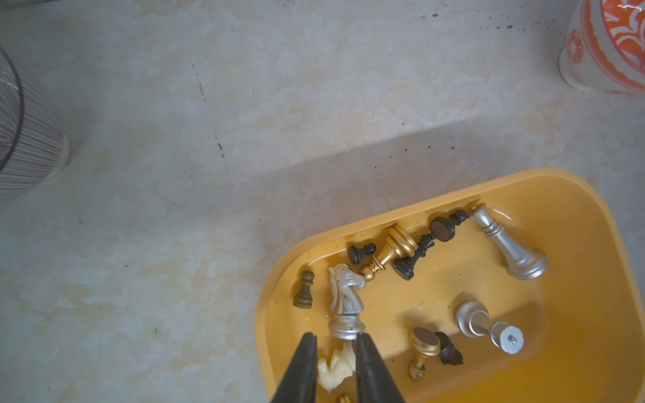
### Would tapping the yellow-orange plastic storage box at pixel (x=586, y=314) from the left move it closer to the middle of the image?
no

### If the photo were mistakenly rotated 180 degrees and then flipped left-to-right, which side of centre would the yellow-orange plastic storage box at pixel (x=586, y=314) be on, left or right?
right

